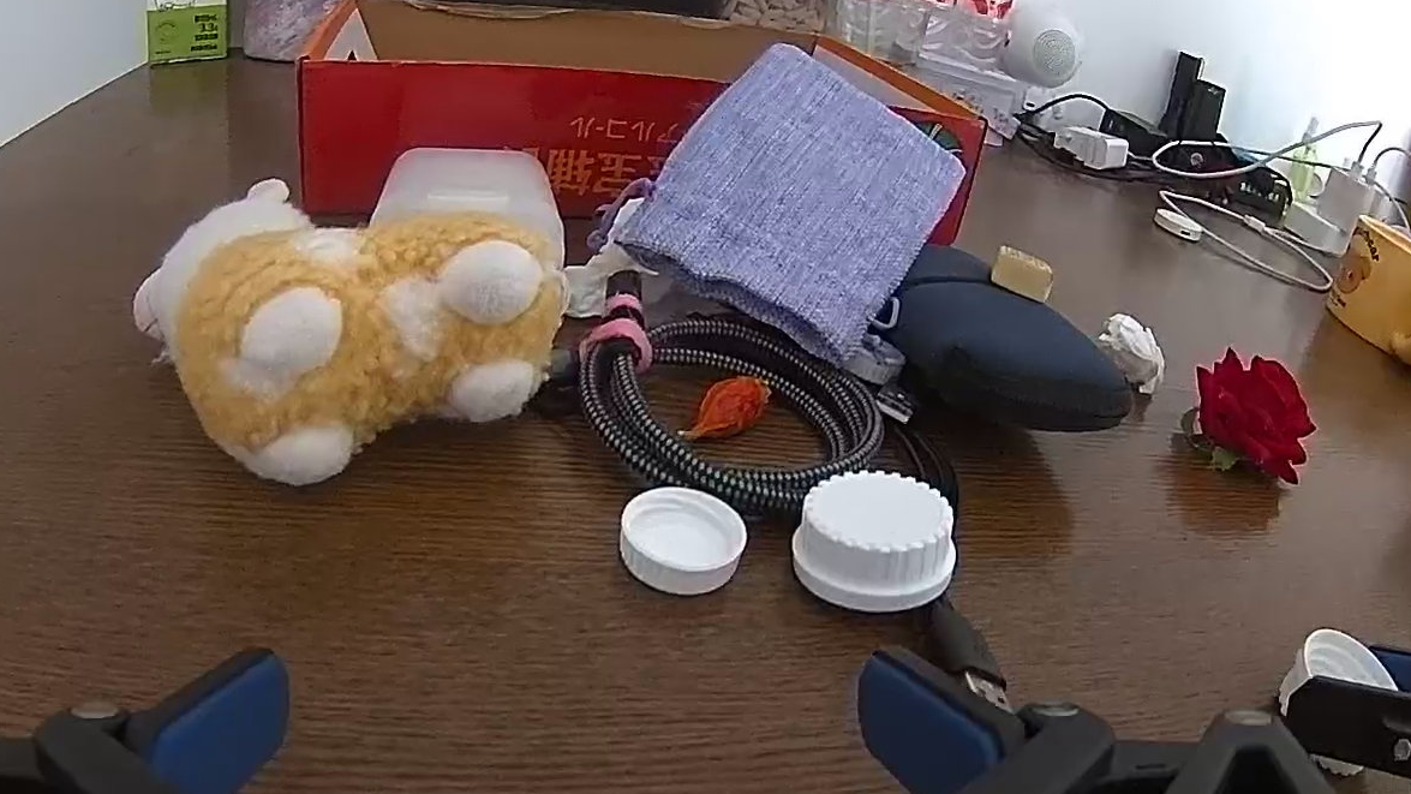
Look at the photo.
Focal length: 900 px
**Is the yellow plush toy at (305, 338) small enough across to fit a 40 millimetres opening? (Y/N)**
N.

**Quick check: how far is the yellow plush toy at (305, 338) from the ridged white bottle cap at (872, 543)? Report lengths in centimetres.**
My estimate is 14.0 centimetres.

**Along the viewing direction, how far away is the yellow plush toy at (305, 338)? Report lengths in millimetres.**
Around 201 millimetres.

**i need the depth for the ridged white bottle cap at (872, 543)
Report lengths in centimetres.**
It's roughly 20.0 centimetres from the lens.

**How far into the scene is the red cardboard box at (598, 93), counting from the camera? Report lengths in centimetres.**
36.9 centimetres or so.

